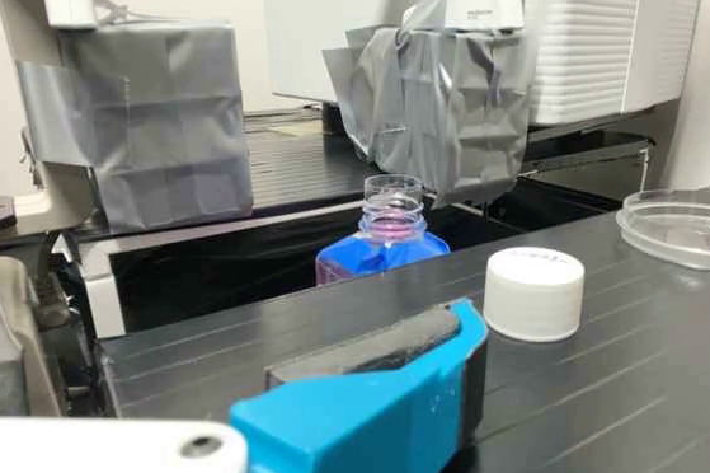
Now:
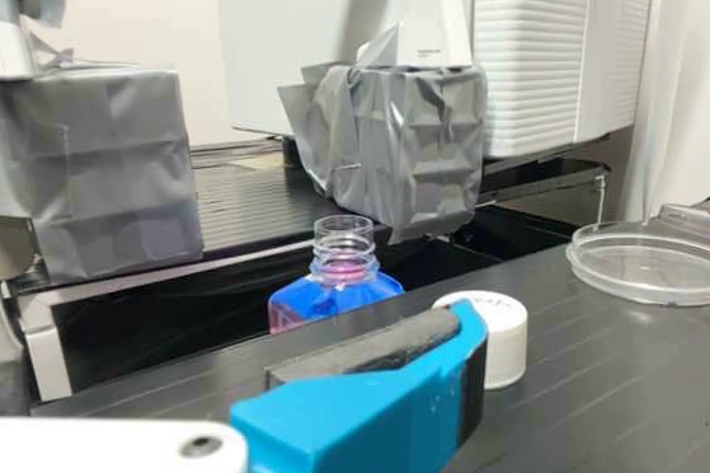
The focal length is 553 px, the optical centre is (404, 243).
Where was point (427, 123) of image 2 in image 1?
[475, 87]
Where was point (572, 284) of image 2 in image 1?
[621, 248]
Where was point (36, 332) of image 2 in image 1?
[94, 279]
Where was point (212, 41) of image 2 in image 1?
[251, 8]
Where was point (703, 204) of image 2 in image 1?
out of view
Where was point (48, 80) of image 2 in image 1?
[111, 31]
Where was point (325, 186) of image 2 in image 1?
[367, 150]
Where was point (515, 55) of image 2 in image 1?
[566, 18]
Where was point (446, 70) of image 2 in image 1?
[497, 32]
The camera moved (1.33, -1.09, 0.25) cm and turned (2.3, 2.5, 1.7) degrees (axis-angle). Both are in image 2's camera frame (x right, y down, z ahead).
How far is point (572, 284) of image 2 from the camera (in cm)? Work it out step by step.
Match in image 1: (621, 248)
Lens distortion: small
Corrected for the turn = (621, 248) rotated by (-2.3, -2.5, -1.7) degrees = (594, 264)
Shift in x = 594 − 572 = 22 px
Pixels from centre = 594 − 404 = 190 px
Depth = (focal length × move right − pixels from centre × move ahead) ÷ shift = (553 × 1.33 − 190 × 0.25) ÷ 22 = (735.49 − 47.5) ÷ 22 = 687.99 ÷ 22 = 31.3 cm
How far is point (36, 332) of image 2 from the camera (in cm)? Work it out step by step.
Match in image 1: (94, 279)
Lens distortion: small
Corrected for the turn = (94, 279) rotated by (-2.3, -2.5, -1.7) degrees = (62, 312)
Shift in x = 62 − 36 = 26 px
Pixels from centre = 62 − 404 = -342 px
Depth = (focal length × move right − pixels from centre × move ahead) ÷ shift = (553 × 1.33 − (-342) × 0.25) ÷ 26 = (735.49 − (-85.5)) ÷ 26 = 820.99 ÷ 26 = 31.6 cm
